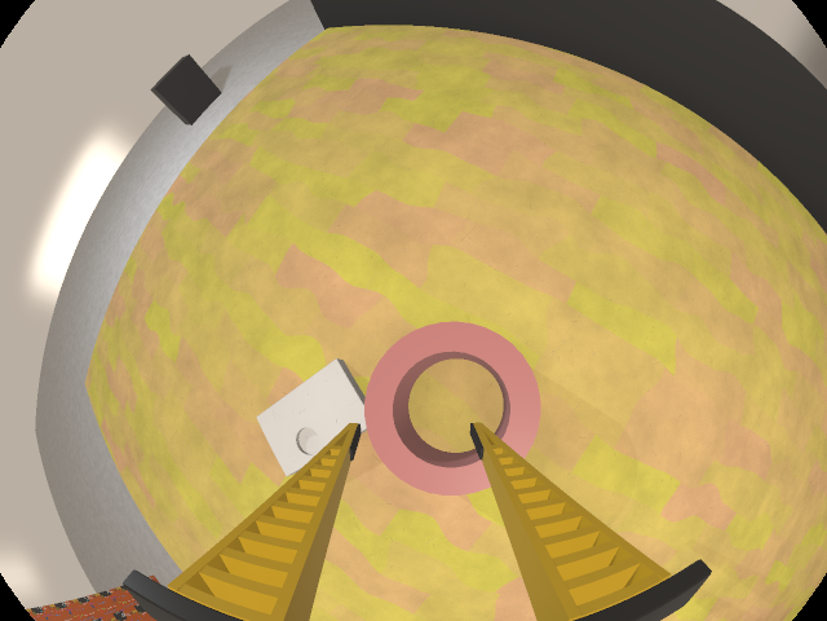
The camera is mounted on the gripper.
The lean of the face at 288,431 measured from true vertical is 90 deg.
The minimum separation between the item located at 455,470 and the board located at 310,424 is 0.5 cm.
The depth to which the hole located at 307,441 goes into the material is 0.4 cm.
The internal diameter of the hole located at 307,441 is 2.4 cm.
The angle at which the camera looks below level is 71 deg.
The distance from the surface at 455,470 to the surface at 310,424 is 12.9 cm.
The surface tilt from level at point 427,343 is 0 deg.
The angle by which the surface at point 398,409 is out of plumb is 1 deg.
